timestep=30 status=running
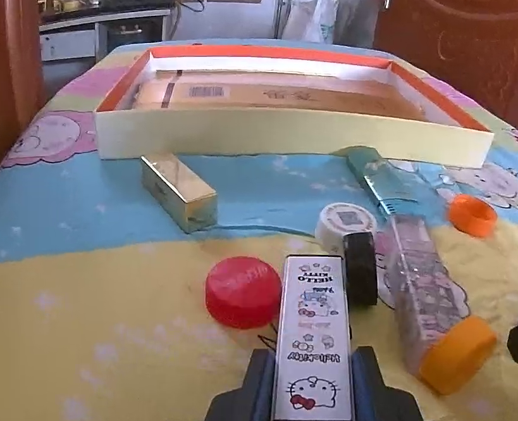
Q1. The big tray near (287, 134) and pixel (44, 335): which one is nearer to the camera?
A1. pixel (44, 335)

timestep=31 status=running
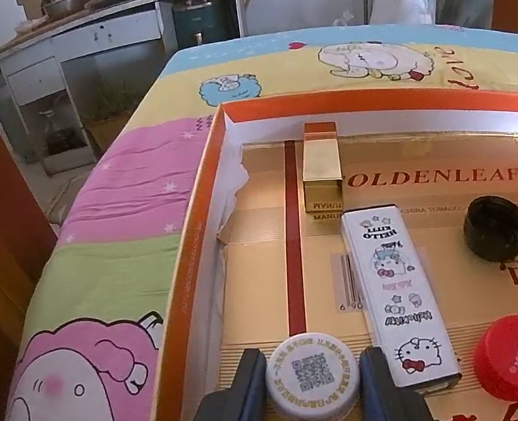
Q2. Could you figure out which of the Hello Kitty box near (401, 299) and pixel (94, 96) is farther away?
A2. pixel (94, 96)

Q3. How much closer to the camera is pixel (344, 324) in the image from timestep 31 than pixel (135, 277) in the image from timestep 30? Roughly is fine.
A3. 3 centimetres

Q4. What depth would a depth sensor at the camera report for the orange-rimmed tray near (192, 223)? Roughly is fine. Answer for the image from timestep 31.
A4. around 15 centimetres

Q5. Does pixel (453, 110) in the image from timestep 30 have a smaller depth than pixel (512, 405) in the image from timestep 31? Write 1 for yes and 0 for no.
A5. 0

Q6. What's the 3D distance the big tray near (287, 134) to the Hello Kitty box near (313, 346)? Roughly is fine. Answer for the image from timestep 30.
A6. around 17 centimetres

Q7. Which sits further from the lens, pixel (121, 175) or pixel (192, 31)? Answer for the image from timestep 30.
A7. pixel (192, 31)

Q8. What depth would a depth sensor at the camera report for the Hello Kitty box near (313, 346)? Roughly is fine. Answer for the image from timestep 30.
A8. around 12 centimetres

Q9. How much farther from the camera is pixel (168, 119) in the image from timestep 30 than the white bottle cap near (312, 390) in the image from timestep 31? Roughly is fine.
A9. 14 centimetres

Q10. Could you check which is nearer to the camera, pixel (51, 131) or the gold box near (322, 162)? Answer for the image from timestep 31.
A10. the gold box near (322, 162)

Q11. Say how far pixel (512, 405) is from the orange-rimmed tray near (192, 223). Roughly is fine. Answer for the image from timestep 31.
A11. around 14 centimetres

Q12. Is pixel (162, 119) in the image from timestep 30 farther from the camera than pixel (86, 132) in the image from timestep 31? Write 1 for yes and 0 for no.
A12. 0

